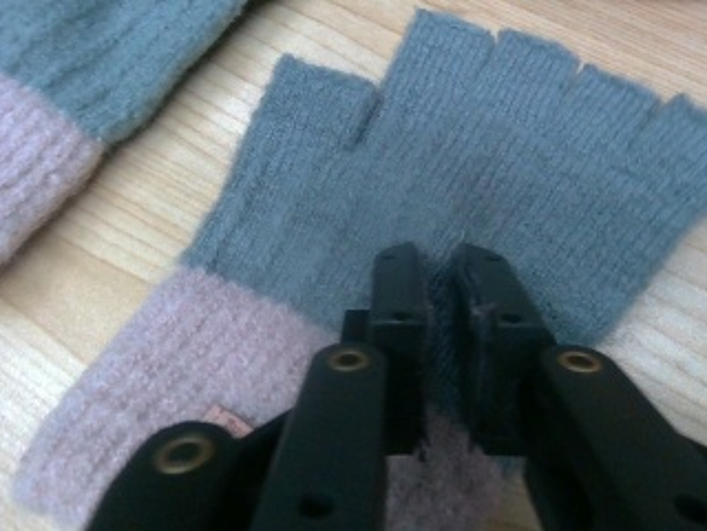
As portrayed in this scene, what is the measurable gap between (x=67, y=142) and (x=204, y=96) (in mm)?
38

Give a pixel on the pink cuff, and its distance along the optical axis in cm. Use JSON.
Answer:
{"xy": [246, 350], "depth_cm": 9.3}

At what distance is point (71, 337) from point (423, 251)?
88 mm

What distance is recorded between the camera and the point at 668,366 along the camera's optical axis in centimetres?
10.6

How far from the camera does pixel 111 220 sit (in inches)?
5.14

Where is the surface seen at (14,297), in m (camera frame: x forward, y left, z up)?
(0.125, 0.084, -0.008)

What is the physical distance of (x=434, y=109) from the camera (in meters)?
0.11

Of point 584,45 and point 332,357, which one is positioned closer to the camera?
point 332,357

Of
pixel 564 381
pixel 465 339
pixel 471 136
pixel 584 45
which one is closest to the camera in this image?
pixel 564 381

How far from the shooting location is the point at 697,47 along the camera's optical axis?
134 mm

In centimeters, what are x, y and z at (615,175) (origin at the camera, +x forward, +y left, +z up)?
(9.7, -5.5, 1.9)

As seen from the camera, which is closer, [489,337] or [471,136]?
[489,337]

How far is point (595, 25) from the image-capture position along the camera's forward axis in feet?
0.46

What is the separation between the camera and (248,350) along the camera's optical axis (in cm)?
9.3

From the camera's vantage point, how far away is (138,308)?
12.1cm

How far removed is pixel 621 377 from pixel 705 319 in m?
0.07

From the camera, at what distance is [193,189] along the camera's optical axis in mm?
132

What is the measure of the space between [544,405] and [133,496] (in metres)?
0.05
